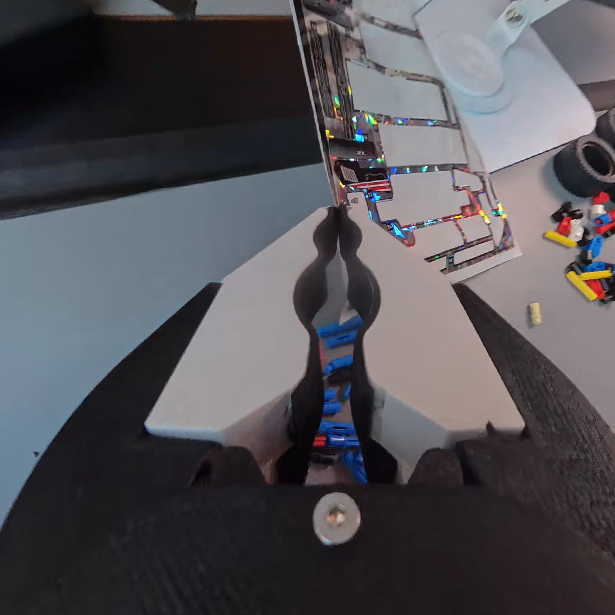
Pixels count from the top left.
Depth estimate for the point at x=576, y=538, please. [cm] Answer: 5.2 centimeters
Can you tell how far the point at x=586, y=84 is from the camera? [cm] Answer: 31.6 centimeters
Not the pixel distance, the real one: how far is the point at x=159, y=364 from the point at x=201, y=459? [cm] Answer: 2.2 centimeters
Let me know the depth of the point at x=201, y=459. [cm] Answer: 6.6 centimeters
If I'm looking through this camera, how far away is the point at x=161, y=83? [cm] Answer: 21.5 centimeters
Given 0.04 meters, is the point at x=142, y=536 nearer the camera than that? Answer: no
